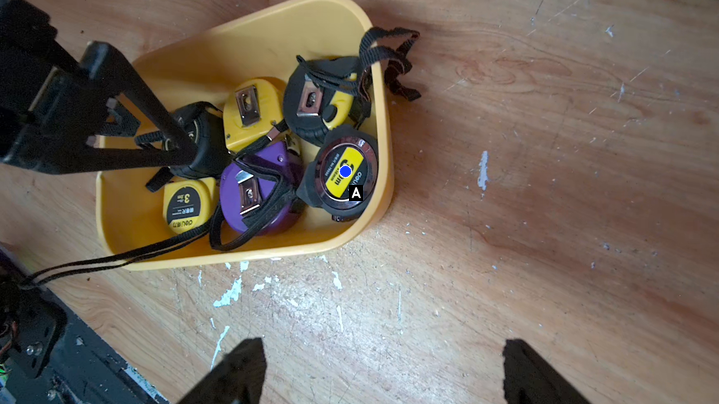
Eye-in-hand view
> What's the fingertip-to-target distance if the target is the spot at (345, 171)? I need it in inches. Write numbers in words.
five inches
